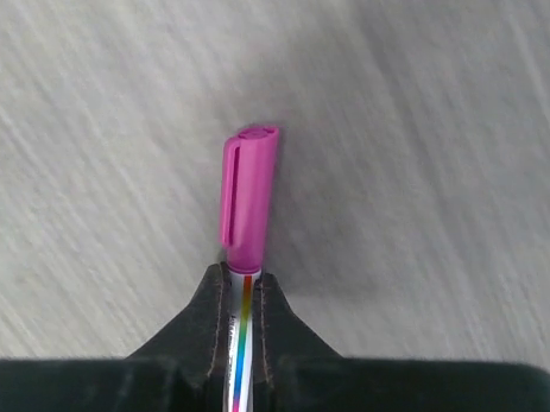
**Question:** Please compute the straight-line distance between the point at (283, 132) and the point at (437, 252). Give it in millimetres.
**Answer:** Roughly 59 millimetres.

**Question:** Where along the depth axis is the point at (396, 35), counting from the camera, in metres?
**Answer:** Roughly 0.122 metres.

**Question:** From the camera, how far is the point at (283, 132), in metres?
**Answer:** Roughly 0.133 metres.

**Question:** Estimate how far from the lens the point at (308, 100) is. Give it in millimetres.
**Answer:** Roughly 130 millimetres.

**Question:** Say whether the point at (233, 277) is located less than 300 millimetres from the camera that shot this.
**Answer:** Yes.

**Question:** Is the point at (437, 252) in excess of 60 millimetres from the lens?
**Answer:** Yes.

